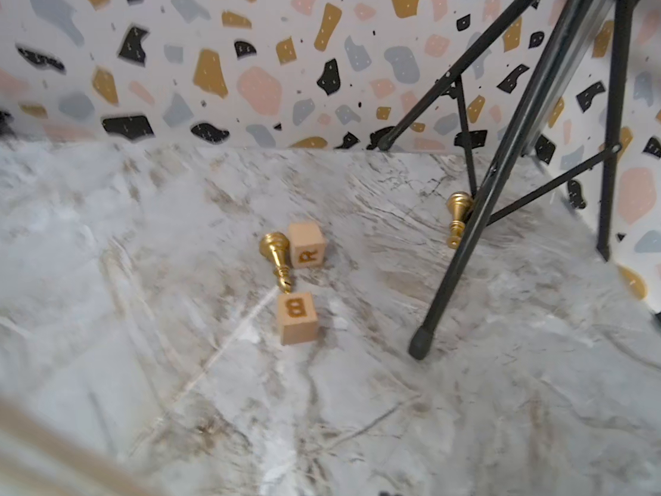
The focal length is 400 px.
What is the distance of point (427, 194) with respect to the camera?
0.507 metres

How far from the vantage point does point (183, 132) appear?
1.870 ft

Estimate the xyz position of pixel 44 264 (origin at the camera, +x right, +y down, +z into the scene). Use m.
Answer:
(-0.247, 0.016, 0.362)

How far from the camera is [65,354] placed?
0.310 m

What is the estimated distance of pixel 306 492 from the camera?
0.865 feet

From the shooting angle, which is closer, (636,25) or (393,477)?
(393,477)

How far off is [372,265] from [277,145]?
0.274 m

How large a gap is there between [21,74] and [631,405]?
2.356 ft

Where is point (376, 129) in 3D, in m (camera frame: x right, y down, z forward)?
(0.071, -0.161, 0.613)

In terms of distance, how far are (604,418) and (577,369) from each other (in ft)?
0.149

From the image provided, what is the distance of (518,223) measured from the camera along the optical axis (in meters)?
0.495

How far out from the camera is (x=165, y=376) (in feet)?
1.008

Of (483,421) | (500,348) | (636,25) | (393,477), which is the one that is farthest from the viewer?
(636,25)

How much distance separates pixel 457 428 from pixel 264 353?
0.167 m

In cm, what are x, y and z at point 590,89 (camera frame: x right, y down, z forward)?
(34.7, -19.3, 53.4)

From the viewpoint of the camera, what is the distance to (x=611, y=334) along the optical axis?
39.3 cm

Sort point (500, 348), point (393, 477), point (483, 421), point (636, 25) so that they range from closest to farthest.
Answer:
point (393, 477) < point (483, 421) < point (500, 348) < point (636, 25)

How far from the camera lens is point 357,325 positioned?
36.1 cm

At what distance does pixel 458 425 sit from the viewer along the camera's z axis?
309mm

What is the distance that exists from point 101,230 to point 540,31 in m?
0.583

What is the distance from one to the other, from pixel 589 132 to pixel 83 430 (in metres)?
0.635

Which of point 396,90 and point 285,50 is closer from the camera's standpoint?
point 285,50

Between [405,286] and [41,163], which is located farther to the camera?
[41,163]
